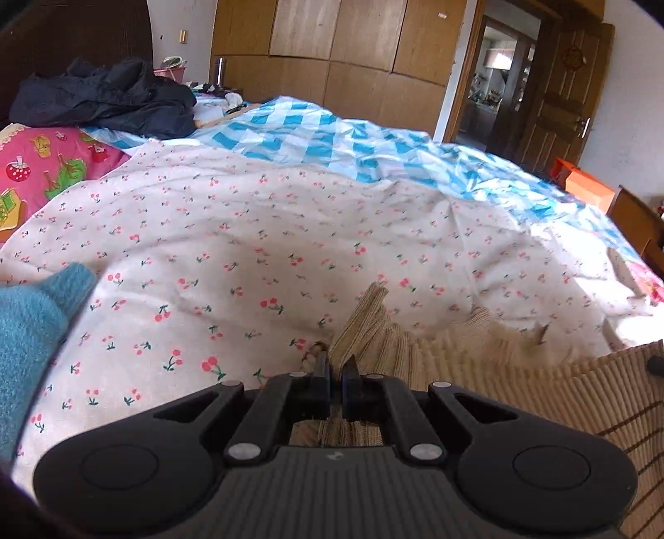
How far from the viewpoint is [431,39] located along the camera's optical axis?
4.921 ft

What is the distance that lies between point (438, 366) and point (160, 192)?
398 mm

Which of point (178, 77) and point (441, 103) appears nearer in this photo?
point (178, 77)

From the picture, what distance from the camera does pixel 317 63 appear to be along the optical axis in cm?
165.9

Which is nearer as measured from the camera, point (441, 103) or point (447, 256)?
point (447, 256)

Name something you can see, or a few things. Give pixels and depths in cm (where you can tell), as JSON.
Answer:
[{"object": "cherry-print sheet", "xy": [232, 232], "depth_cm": 32.4}, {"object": "beige ribbed knit garment", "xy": [490, 372], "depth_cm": 21.6}, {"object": "blue checked sheet", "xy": [306, 133]}, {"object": "teal fuzzy garment", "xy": [37, 327]}, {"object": "dark jacket", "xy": [112, 97], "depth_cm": 39.9}]

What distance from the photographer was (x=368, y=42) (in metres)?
1.550

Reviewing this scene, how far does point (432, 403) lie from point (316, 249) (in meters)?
0.258

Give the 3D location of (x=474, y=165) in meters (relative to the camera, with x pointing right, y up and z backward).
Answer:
(0.420, 0.366, -0.807)

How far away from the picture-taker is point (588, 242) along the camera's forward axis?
20.74 inches

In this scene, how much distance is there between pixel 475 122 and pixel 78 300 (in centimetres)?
548.7

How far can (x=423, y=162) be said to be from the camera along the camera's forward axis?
0.630 metres

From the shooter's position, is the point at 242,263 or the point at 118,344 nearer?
the point at 118,344

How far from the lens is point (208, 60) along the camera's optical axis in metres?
1.578

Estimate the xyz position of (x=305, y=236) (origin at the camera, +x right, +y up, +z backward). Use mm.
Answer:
(-32, 57, -346)

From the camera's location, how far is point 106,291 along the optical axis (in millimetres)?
219

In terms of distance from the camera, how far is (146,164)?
1.429 ft

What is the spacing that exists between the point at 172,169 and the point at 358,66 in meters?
1.850
